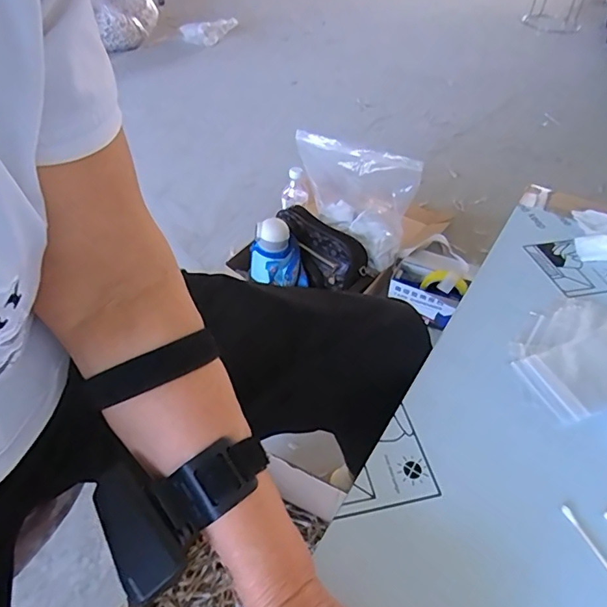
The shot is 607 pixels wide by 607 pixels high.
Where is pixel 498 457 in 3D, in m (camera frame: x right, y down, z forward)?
(0.156, 0.123, 0.386)

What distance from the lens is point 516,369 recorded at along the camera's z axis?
0.445m

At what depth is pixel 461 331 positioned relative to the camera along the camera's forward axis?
0.485m

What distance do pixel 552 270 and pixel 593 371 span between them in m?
0.151

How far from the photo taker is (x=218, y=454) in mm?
281

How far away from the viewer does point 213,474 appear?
0.904ft

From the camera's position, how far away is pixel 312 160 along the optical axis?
3.590 ft

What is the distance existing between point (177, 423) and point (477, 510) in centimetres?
23.1

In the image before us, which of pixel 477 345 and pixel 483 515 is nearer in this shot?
pixel 483 515

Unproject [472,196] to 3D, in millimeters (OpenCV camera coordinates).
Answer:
(537, -341, 1517)

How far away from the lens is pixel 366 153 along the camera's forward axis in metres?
0.963

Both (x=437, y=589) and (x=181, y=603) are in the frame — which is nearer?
(x=437, y=589)

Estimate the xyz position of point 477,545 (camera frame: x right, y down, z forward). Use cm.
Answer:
(12.3, 17.0, 34.1)

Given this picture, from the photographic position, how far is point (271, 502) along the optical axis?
0.960 ft

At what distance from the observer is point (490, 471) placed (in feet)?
1.243

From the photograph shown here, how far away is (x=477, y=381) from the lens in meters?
0.441

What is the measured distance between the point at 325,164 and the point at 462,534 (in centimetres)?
88.2

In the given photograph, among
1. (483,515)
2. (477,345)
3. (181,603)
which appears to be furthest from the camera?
(181,603)

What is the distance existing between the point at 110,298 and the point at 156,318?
0.092 feet

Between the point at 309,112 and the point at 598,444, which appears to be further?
the point at 309,112

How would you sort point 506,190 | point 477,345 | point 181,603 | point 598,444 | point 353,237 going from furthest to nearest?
point 506,190, point 353,237, point 181,603, point 477,345, point 598,444

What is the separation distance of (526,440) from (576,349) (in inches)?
4.65

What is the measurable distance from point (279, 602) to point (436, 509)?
145mm
